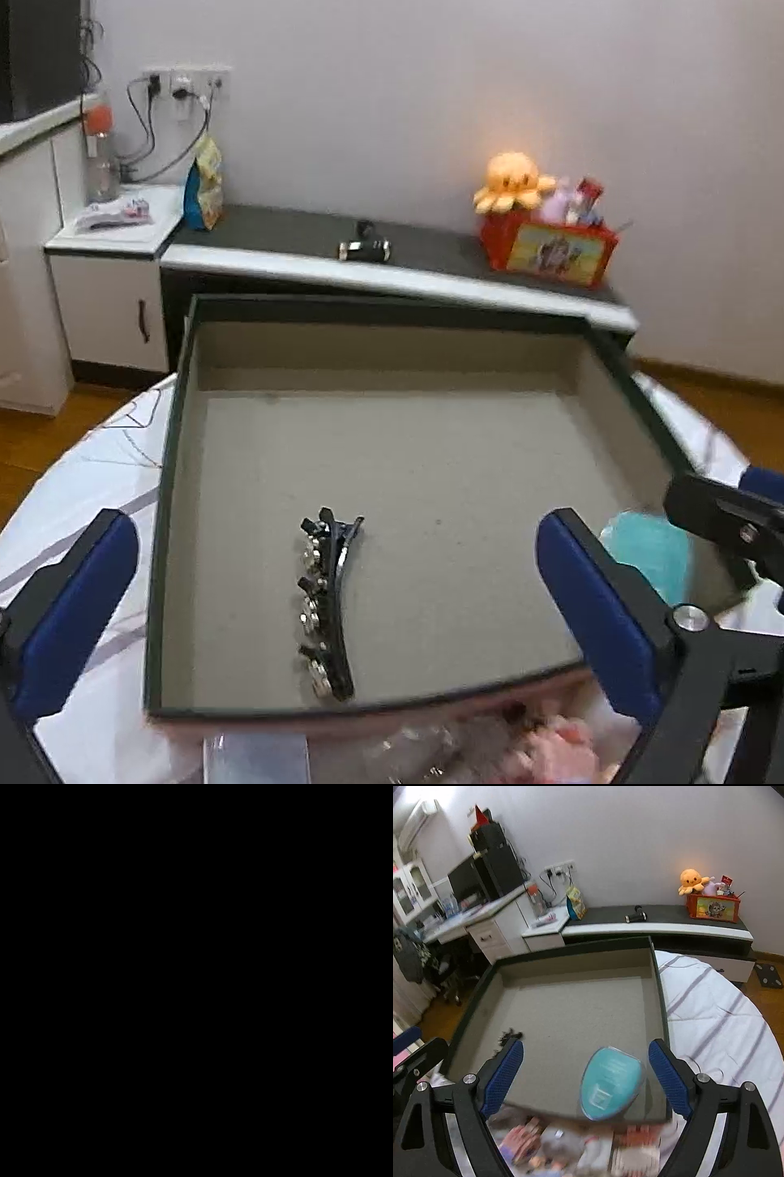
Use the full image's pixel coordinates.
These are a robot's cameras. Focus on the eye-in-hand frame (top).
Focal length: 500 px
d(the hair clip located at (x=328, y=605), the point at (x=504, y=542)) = 106 mm
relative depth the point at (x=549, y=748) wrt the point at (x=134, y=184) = -1048 mm
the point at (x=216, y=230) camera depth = 1146 mm
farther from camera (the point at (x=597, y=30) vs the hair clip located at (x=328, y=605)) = the point at (x=597, y=30)
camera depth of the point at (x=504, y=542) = 260 mm
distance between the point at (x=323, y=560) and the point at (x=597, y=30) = 1426 mm
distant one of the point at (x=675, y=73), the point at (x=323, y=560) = the point at (x=675, y=73)
